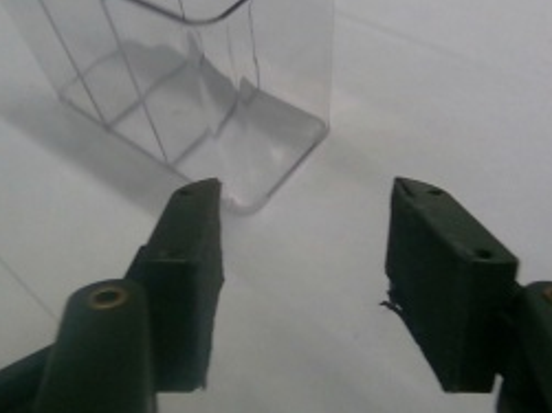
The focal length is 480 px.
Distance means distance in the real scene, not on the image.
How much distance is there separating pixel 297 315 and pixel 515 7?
0.646ft

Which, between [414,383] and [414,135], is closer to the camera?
[414,383]

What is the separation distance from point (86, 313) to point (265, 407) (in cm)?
9.5

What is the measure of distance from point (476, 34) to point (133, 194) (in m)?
0.180

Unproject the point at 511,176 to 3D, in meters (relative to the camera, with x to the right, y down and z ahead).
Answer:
(0.090, -0.011, 0.185)

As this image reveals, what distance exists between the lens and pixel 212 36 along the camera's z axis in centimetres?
12.0

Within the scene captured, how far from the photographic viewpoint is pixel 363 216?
180mm

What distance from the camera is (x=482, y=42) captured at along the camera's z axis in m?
0.229

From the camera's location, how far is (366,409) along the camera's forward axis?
0.469 feet

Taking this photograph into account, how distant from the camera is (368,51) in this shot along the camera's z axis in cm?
23.2

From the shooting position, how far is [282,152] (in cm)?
19.0

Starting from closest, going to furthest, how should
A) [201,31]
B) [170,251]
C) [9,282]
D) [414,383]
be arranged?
[170,251], [201,31], [414,383], [9,282]

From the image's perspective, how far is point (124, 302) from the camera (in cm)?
6.7

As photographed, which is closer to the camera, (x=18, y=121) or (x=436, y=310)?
(x=436, y=310)

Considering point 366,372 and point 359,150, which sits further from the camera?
point 359,150

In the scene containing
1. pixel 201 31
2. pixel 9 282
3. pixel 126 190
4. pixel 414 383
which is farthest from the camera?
pixel 126 190

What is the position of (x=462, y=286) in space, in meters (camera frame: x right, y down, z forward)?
(0.028, 0.012, 0.074)

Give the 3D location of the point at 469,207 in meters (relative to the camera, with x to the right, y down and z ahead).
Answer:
(0.071, 0.000, 0.178)

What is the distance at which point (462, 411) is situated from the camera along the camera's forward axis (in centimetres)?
14.1

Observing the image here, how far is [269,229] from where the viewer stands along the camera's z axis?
18.0 cm

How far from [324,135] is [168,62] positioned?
8.6 cm

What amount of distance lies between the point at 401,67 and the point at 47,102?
0.173 meters
